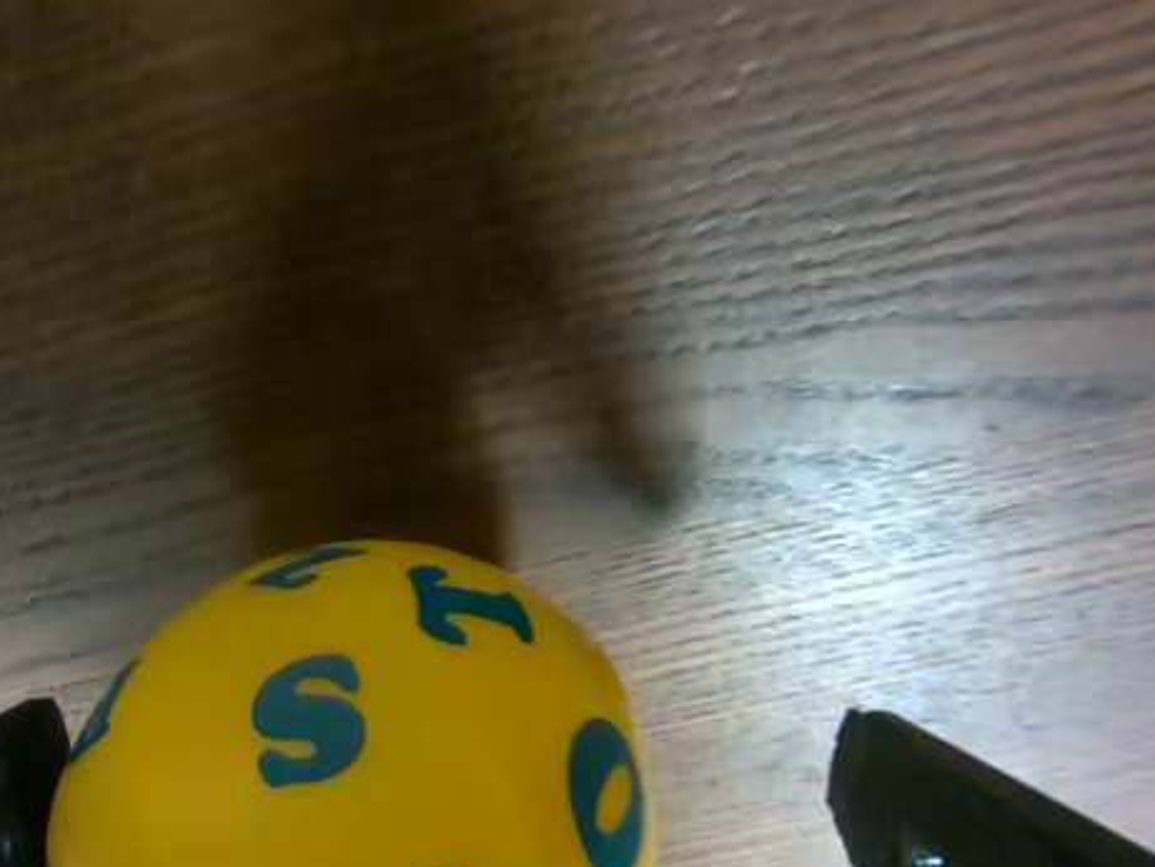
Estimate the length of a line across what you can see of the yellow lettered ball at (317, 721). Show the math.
Actual size ≈ 5.4 cm
Opposite edges: (88, 721), (630, 721)
Size in the image = 630 - 88 = 542 px
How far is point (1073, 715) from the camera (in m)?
0.133
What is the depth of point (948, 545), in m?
0.118
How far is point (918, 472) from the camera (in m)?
0.112
